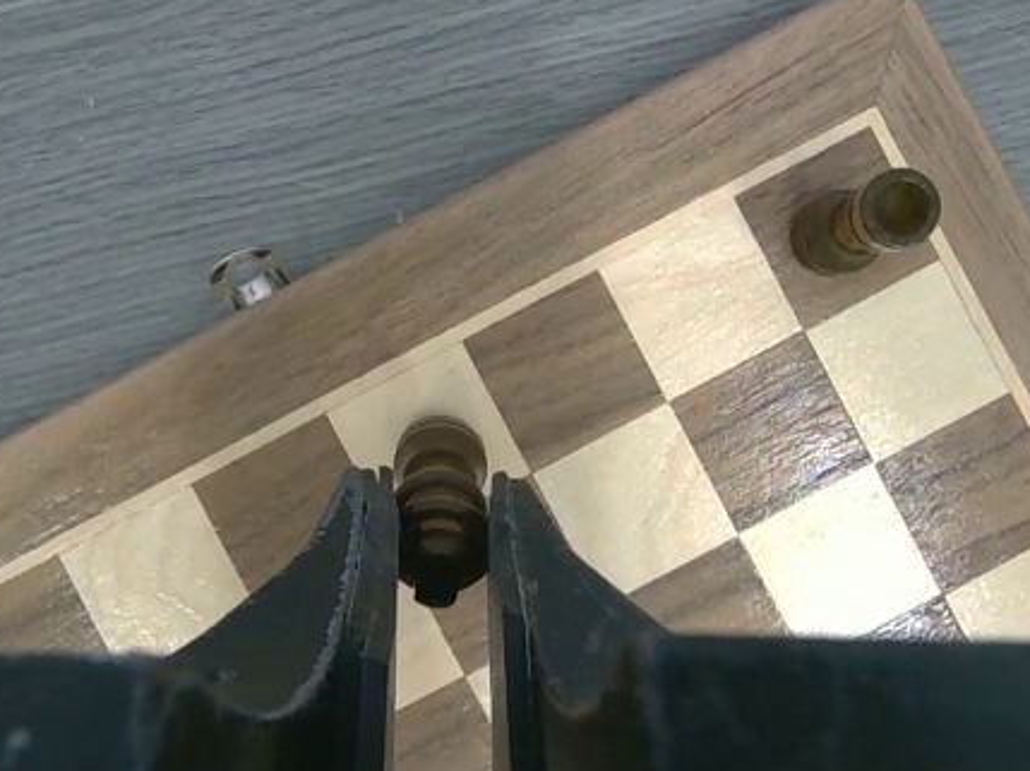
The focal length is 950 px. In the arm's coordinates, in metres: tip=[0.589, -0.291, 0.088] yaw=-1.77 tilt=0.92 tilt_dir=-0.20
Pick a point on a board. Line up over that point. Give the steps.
Board: at (887, 450)
Going straight down, the gripper lands at: (444, 497)
Error right in the image ≈ 0.087 m
Error up in the image ≈ 0.006 m
Image right, in the arm's axes = (cos(yaw), sin(yaw)) = (cos(-1.77), sin(-1.77)) = (-0.198, -0.980)
Image up, in the arm's axes = (-sin(yaw), cos(yaw)) = (0.980, -0.198)
Move = error right × image right + error up × image up = 0.087 × (-0.198, -0.980) + 0.006 × (0.980, -0.198) = (-0.011, -0.086) m
Goal = tip + move = (0.589, -0.291) + (-0.011, -0.086) = (0.578, -0.377) m
Length of the move = √((-0.011)² + (-0.086)²) = 0.087 m
Lined up before moving (within 0.02 m)? 0.087 ≥ 0.02, so no
